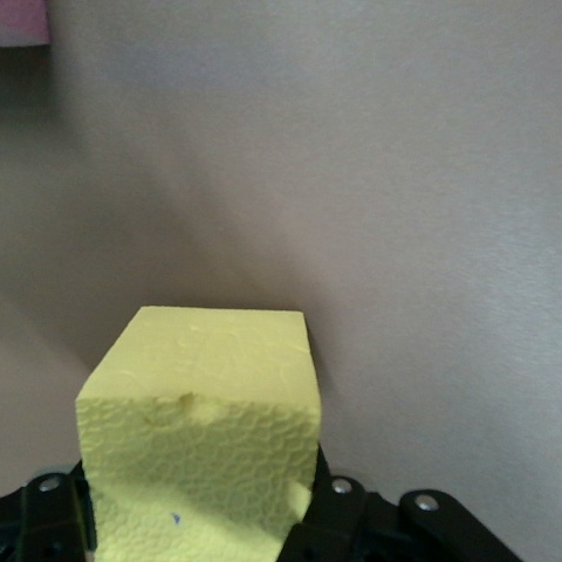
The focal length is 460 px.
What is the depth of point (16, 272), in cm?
18.3
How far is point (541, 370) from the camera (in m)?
0.154
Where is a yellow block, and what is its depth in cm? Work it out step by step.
Location: (198, 410)
Endpoints: (80, 434), (317, 434)
Span in the image = 317 - 80 = 237 px
Physical span ≈ 5.8 cm
Depth = focal length × physical span / span in the image = 460 × 5.8 / 237 = 11.3 cm
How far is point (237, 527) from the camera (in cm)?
11.9
